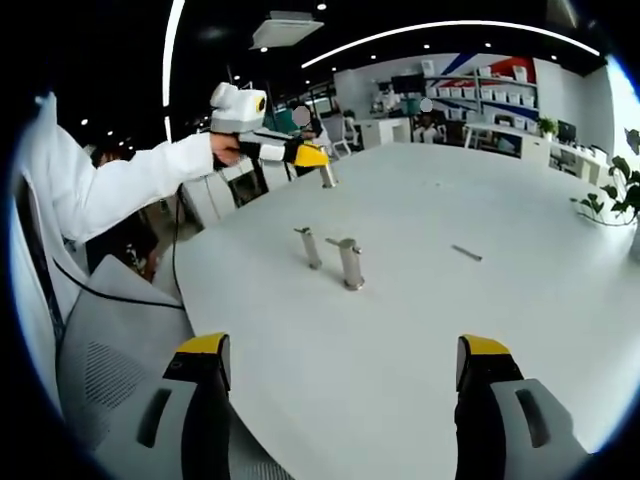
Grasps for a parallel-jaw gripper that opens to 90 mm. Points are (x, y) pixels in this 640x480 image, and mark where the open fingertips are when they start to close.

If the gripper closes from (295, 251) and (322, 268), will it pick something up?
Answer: No

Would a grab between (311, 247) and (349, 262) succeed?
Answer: No

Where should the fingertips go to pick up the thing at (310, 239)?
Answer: [[292, 249], [326, 247]]

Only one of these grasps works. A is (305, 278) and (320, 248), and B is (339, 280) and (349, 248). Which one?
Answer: B

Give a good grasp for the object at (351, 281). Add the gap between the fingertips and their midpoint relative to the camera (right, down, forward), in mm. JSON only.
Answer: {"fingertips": [[337, 281], [361, 248]], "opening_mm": 63, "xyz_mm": [21, 22, 250]}

